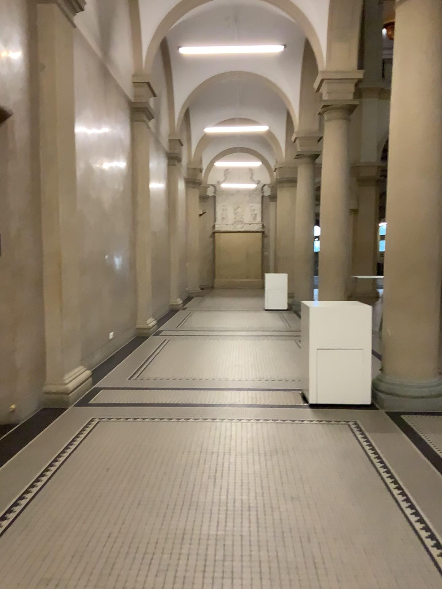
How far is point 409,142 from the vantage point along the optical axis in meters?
4.65

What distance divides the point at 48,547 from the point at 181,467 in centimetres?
112

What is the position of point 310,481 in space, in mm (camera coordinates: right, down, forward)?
(587, 1243, 3230)

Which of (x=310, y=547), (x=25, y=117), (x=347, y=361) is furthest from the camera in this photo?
(x=347, y=361)

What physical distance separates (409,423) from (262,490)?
1821mm

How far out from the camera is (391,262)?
4.84 metres

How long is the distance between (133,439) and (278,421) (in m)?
1.30

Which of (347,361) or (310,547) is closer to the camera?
(310,547)

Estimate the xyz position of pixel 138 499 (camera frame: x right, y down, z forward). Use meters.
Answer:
(-0.51, 1.26, 2.99)

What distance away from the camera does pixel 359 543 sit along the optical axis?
100.0 inches

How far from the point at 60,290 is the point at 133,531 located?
2.86m

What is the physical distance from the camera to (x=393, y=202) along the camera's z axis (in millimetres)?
4766

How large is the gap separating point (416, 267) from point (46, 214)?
3.69 metres

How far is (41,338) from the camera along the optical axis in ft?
15.5

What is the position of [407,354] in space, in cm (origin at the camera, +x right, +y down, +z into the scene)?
(182, 61, 481)

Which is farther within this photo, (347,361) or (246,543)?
(347,361)

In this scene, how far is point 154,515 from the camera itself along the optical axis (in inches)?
111

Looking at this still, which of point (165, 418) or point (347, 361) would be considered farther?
point (347, 361)

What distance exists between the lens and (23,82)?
4281 mm

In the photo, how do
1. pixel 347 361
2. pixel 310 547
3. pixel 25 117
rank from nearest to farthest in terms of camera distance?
pixel 310 547 → pixel 25 117 → pixel 347 361

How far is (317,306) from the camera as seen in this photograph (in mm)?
4836

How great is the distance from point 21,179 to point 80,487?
8.79ft

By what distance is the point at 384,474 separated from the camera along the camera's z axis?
3324 millimetres
